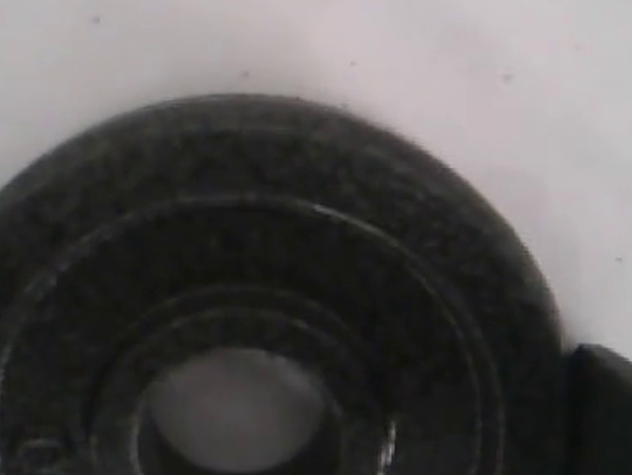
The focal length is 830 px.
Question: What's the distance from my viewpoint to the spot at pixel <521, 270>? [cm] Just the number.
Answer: 10.8

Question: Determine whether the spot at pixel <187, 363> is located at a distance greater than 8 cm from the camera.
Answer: Yep

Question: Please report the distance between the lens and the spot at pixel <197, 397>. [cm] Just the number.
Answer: 9.9

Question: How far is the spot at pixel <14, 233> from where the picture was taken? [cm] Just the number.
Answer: 10.0

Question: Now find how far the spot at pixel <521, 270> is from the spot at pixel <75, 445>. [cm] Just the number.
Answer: 6.2

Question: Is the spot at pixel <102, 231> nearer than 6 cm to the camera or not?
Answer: Nope

